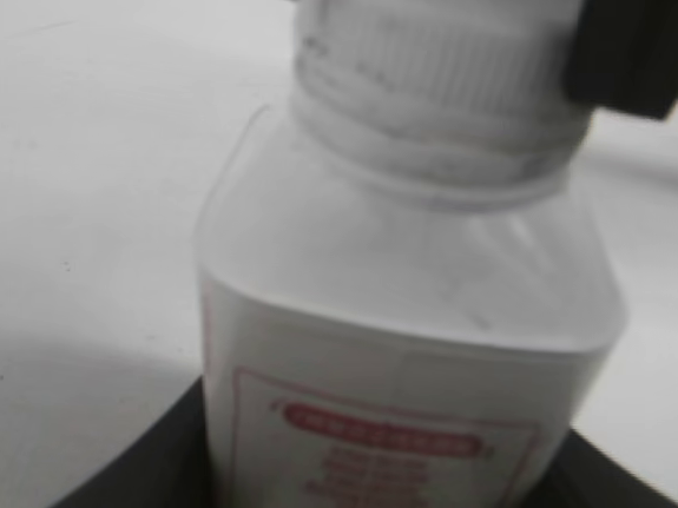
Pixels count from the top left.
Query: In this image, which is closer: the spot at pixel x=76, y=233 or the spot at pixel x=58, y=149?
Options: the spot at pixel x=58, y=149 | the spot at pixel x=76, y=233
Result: the spot at pixel x=76, y=233
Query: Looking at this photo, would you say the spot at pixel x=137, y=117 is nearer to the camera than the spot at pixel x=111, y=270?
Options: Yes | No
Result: No
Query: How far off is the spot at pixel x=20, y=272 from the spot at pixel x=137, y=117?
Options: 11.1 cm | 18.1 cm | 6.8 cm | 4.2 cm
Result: 11.1 cm
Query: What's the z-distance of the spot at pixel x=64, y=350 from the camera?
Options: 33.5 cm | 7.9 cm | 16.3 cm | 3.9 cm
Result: 16.3 cm
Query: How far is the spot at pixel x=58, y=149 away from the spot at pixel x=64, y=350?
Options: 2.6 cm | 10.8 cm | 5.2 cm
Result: 10.8 cm
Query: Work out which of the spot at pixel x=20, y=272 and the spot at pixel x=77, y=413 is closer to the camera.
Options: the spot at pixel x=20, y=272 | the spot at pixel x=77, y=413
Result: the spot at pixel x=77, y=413
